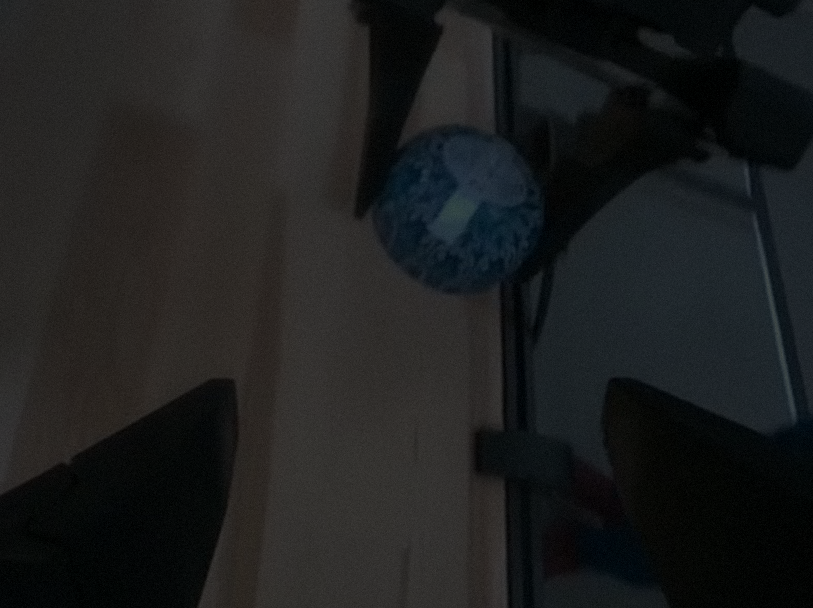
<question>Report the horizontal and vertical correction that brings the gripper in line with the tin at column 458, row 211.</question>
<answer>right: 2.2 centimeters, up: 0.4 centimeters</answer>
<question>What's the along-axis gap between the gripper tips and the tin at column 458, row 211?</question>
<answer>roughly 13.4 centimeters</answer>
